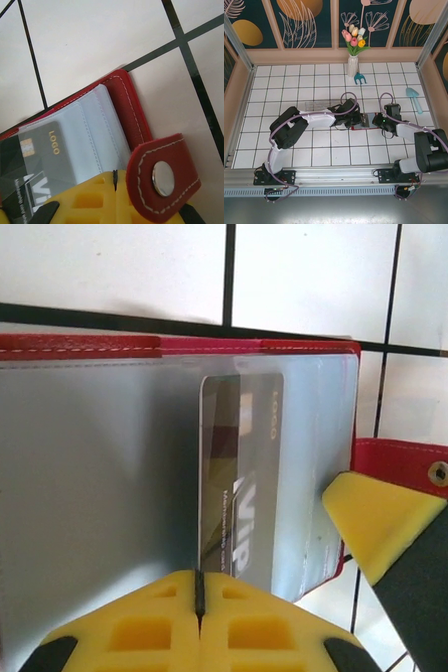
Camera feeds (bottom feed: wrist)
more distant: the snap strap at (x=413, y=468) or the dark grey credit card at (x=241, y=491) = The snap strap
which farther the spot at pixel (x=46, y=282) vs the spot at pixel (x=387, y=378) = The spot at pixel (x=387, y=378)
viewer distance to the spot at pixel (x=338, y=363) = 5.7 in
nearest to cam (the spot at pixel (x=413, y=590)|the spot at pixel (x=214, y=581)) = The spot at pixel (x=214, y=581)
